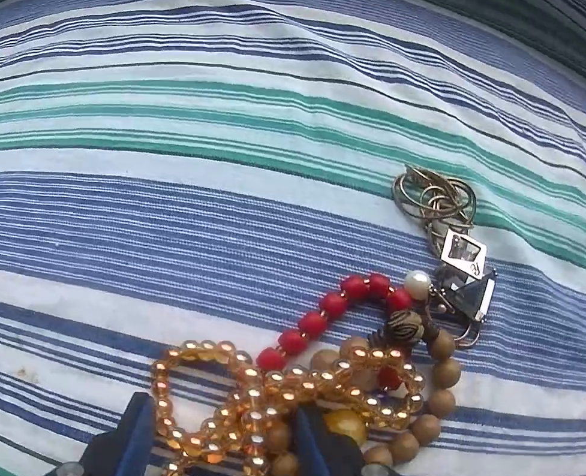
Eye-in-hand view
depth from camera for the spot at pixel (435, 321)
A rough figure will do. roughly 13 centimetres
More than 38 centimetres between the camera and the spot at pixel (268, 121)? no
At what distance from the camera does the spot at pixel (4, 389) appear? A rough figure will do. roughly 10 centimetres
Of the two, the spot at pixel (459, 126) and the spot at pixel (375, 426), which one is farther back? the spot at pixel (459, 126)
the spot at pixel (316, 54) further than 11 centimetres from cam yes
